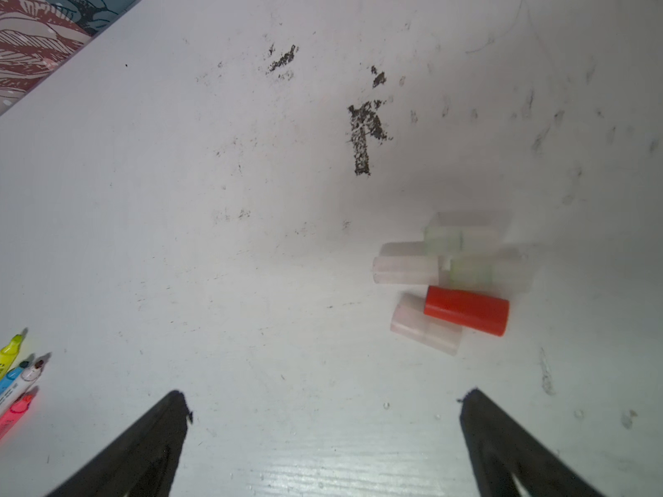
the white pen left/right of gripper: left
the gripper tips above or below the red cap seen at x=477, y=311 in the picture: below
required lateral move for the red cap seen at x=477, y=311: right
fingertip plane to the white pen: 145 millimeters
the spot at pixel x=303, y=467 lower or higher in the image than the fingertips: lower
